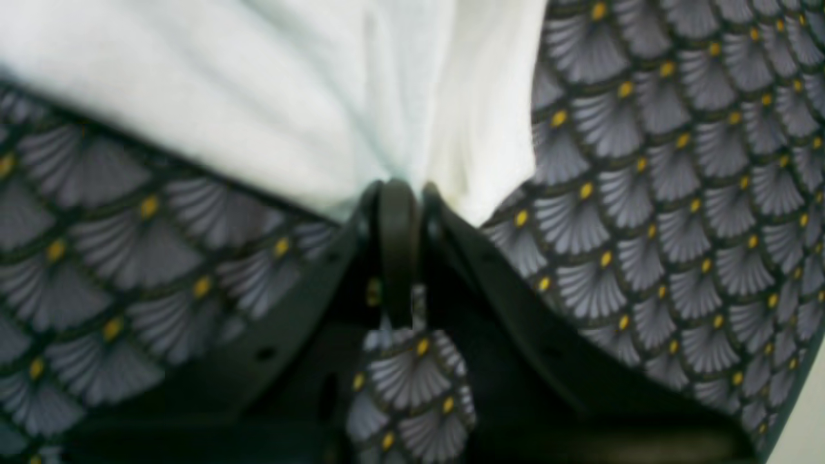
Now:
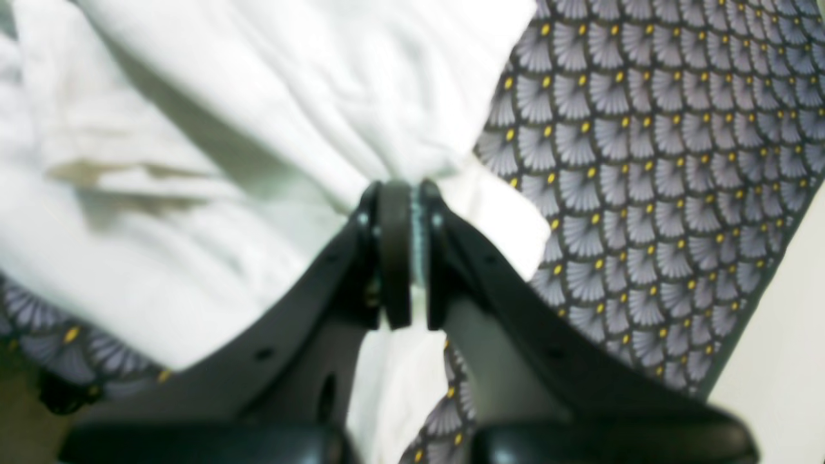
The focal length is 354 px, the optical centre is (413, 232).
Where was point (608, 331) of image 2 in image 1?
hidden
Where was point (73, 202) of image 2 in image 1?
out of view
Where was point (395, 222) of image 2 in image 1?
moved
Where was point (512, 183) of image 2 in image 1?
hidden
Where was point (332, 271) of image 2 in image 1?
on the gripper
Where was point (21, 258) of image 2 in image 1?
out of view
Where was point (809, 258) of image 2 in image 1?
out of view
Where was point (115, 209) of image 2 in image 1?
out of view
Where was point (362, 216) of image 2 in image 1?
moved
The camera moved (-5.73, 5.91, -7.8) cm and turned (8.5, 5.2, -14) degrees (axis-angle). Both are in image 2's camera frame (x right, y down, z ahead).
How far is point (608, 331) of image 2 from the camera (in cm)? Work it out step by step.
Same point in image 1: hidden, so can't triangulate
Depth ≈ 23.5 cm
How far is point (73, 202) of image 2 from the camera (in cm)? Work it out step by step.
Same point in image 1: out of view, so can't triangulate
Depth ≈ 13.2 cm
